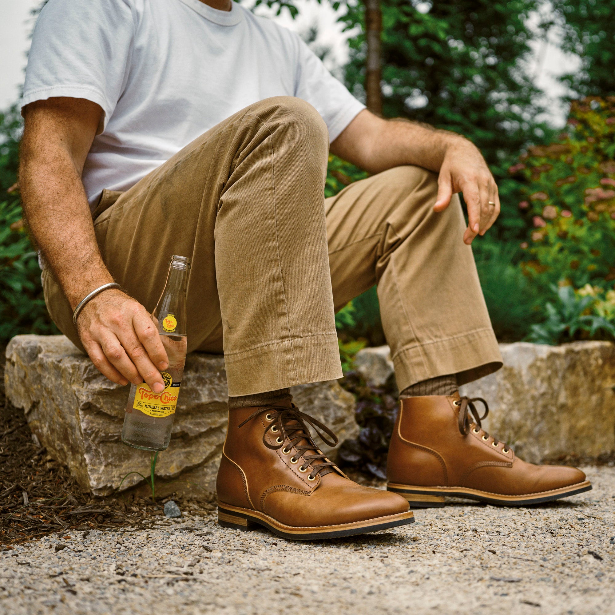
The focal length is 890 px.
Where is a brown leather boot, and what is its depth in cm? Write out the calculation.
Location: (466, 460)
Endpoints: (392, 436), (588, 489)
Span in the image = √((588 - 392)² + (489 - 436)²) = 203 px
Physical span ≈ 27.2 cm
Depth = focal length · physical span / span in the image = 890 · 27.2 / 203 = 119.3 cm
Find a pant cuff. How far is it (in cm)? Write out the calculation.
Location: (283, 364)
Endpoints: (227, 376), (339, 353)
Span in the image = √((339 - 227)² + (376 - 353)²) = 114 px
Physical span ≈ 13.4 cm
Depth = focal length · physical span / span in the image = 890 · 13.4 / 114 = 104.6 cm
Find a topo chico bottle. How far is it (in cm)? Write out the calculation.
Location: (173, 339)
Endpoints: (144, 449), (184, 257)
Span in the image = √((184 - 144)² + (449 - 257)²) = 196 px
Physical span ≈ 24.3 cm
Depth = focal length · physical span / span in the image = 890 · 24.3 / 196 = 110.3 cm
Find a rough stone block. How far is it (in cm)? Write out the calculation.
Location: (102, 404)
Endpoints: (9, 399), (353, 436)
Span in the image = √((353 - 9)² + (436 - 399)²) = 346 px
Physical span ≈ 50.0 cm
Depth = focal length · physical span / span in the image = 890 · 50.0 / 346 = 128.6 cm
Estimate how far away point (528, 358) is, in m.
1.70
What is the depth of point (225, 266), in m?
1.05
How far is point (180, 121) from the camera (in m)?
1.26
